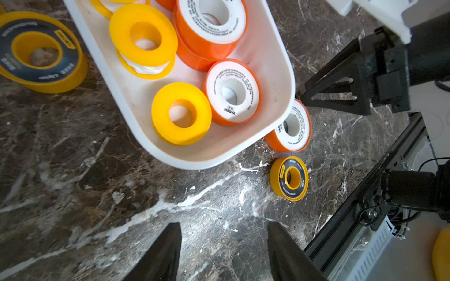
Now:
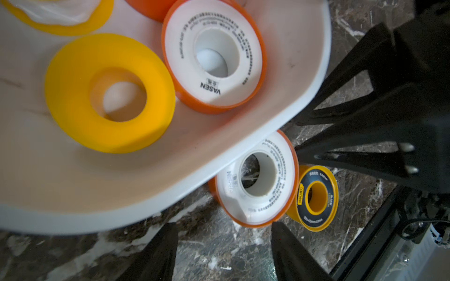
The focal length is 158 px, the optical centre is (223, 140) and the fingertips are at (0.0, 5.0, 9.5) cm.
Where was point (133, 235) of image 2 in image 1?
[178, 199]
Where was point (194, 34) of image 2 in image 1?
[221, 81]
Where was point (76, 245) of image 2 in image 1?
[147, 201]
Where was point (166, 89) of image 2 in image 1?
[207, 111]
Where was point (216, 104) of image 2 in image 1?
[232, 120]
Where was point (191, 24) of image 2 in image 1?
[219, 75]
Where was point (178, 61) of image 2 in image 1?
[212, 96]
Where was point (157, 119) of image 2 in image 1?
[202, 127]
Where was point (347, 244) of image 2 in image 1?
[320, 226]
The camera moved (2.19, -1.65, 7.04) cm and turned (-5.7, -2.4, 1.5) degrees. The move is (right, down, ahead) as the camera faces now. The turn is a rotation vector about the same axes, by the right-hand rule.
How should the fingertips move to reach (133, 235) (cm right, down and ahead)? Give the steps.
In image 1: (178, 199)
Lens distortion: small
With the camera's turn undone = (178, 199) rotated by (5.7, 2.4, -1.5) degrees = (188, 182)
Disparity in x = 188 - 133 = 55 px
Pixels from centre = 188 - 223 = -35 px
Depth = (focal length · move right - pixels from centre · move ahead) / disparity = (158 · 2.19 - (-35) · 7.04) / 55 = (346.02 - (-246.4)) / 55 = 592.42 / 55 = 10.8 cm
Right of the camera ≈ -6.1 cm
Down from the camera ≈ 6.1 cm
From the fingertips = (right, down, depth) - fingertips = (-6.1, 6.1, 10.8) - (0.0, 5.0, 9.5) = (-6.1, 1.1, 1.3) cm
If I closed now, would that point be between the fingertips? no
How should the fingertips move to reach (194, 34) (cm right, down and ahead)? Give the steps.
In image 1: (221, 81)
Lens distortion: small
With the camera's turn undone = (221, 81) rotated by (5.7, 2.4, -1.5) degrees = (226, 62)
Disparity in x = 226 - 194 = 32 px
Pixels from centre = 226 - 223 = 3 px
Depth = (focal length · move right - pixels from centre · move ahead) / disparity = (158 · 2.19 - 3 · 7.04) / 32 = (346.02 - 21.12) / 32 = 324.9 / 32 = 10.2 cm
Right of the camera ≈ -1.8 cm
Down from the camera ≈ -6.4 cm
From the fingertips = (right, down, depth) - fingertips = (-1.8, -6.4, 10.2) - (0.0, 5.0, 9.5) = (-1.8, -11.4, 0.7) cm
If I closed now, would that point be between the fingertips? no
